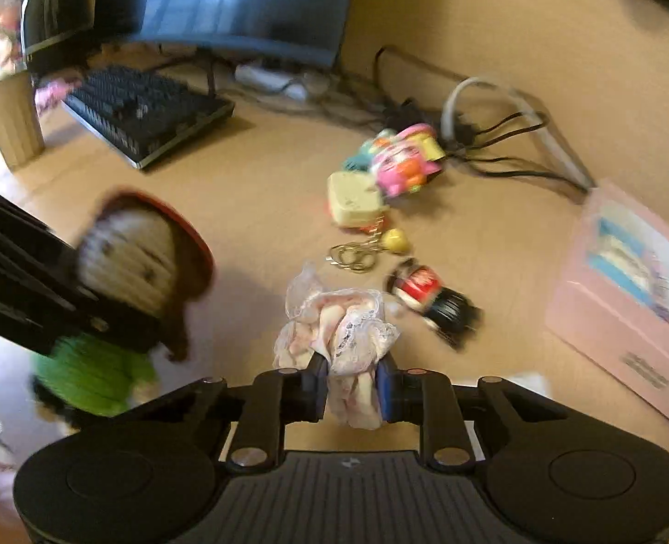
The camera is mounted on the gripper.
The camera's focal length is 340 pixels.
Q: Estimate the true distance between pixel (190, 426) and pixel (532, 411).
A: About 3 inches
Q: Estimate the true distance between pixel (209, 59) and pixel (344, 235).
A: About 18 inches
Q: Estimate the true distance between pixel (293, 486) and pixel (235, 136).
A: About 15 inches
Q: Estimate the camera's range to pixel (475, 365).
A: About 8 inches
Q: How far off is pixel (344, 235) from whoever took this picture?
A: About 11 inches
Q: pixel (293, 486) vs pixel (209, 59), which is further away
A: Pixel (209, 59)
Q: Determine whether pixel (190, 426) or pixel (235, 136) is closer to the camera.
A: Pixel (190, 426)
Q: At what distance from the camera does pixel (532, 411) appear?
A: About 3 inches
